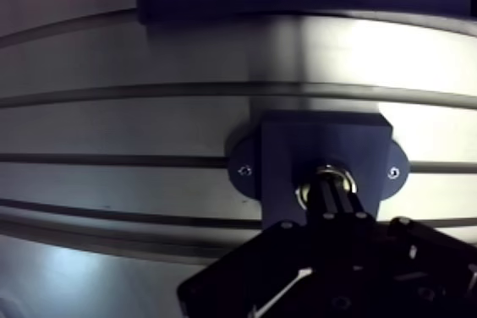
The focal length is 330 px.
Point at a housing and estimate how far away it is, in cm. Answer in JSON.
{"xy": [287, 144], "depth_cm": 18.0}
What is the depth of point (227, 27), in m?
0.175
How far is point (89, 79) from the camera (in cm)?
18.9
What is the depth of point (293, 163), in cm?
18.5
